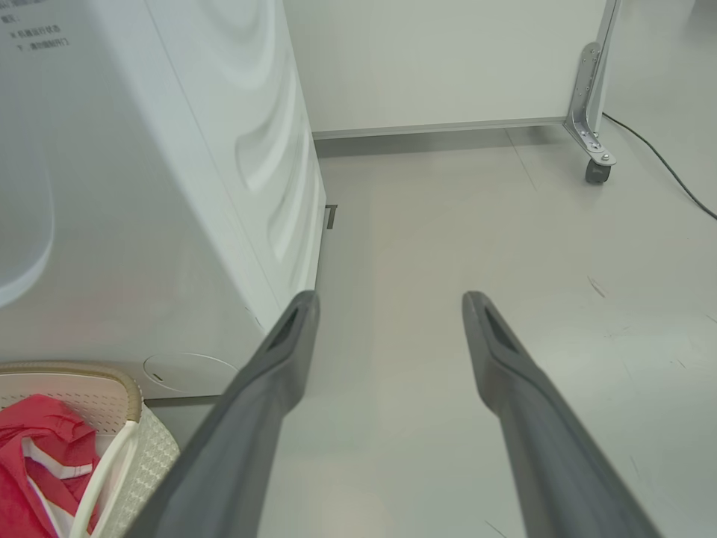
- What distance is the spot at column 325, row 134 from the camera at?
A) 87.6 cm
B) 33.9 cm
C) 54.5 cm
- A) 87.6 cm
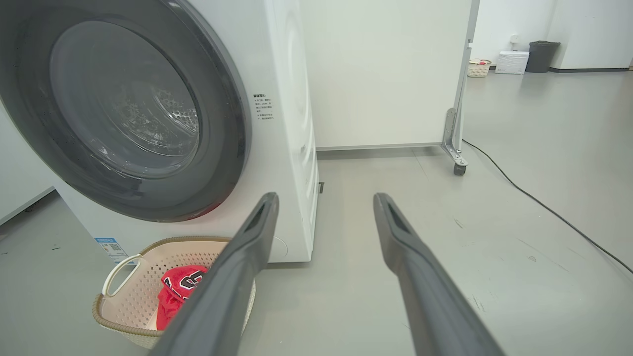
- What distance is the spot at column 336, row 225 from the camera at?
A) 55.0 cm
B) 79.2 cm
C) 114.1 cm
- B) 79.2 cm
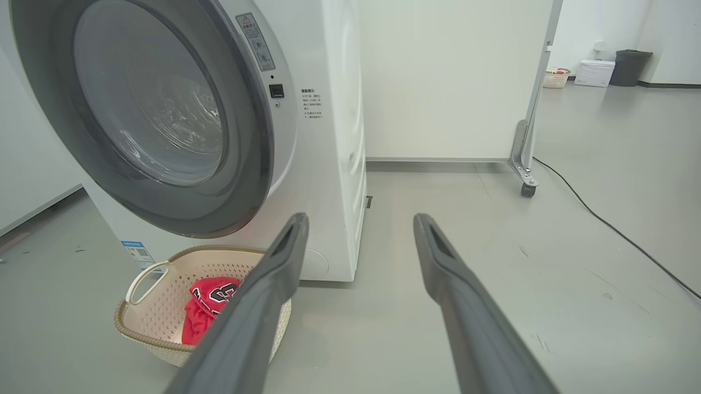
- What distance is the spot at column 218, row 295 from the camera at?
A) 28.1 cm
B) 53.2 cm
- B) 53.2 cm
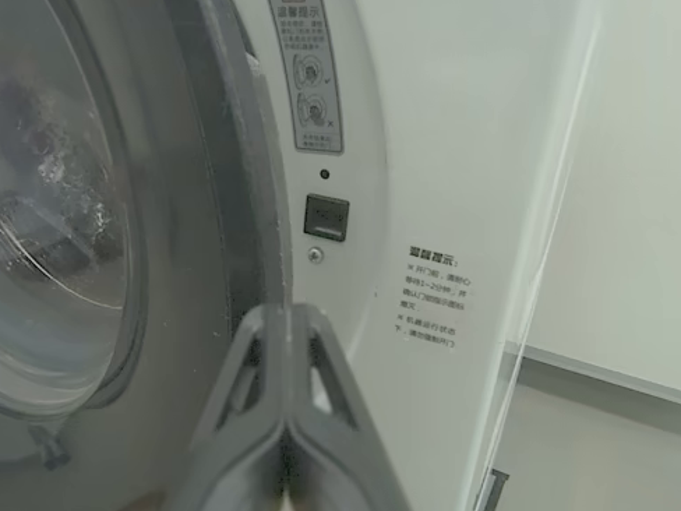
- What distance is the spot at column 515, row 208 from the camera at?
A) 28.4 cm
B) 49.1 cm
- A) 28.4 cm
